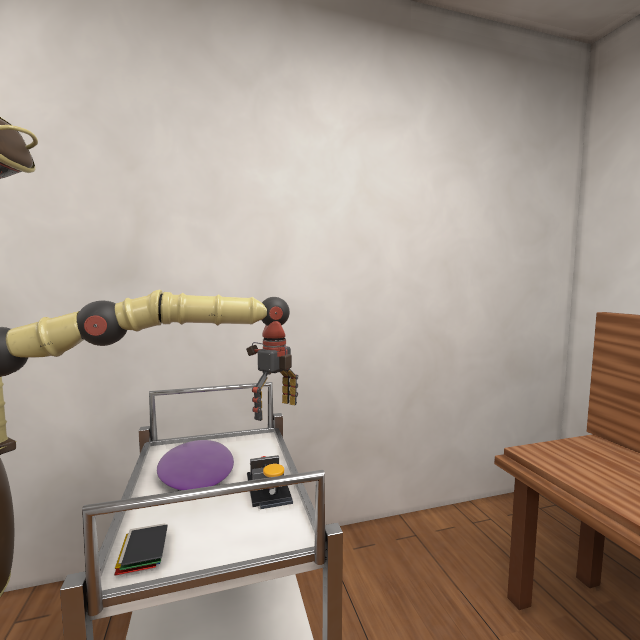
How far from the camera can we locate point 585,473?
4.679 feet

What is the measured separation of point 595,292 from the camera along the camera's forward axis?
2.353 meters

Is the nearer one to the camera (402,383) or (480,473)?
(402,383)

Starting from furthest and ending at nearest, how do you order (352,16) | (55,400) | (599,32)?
(599,32)
(352,16)
(55,400)

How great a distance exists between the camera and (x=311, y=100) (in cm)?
188.2

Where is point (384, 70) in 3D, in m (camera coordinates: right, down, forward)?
(0.350, -1.352, 1.974)

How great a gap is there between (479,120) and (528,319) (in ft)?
4.231

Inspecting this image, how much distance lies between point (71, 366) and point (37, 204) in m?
0.736

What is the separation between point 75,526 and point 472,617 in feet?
6.217

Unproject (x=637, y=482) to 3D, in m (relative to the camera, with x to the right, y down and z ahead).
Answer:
(1.188, 0.608, 1.363)

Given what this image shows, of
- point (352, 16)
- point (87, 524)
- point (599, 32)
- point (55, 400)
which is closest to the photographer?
point (87, 524)

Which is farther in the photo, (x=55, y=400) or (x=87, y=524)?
(x=55, y=400)

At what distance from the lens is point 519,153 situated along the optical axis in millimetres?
2271

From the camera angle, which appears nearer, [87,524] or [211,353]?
[87,524]

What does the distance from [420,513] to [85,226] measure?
2464 millimetres

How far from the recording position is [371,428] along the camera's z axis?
7.153 feet

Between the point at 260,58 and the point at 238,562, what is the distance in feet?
6.803

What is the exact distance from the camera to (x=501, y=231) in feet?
7.526

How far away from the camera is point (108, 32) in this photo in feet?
5.270

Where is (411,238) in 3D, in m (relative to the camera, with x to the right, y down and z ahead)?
(0.534, -0.475, 2.124)

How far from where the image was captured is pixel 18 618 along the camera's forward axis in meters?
1.588

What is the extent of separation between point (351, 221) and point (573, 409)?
2028mm

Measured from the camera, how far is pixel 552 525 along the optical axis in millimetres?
2202
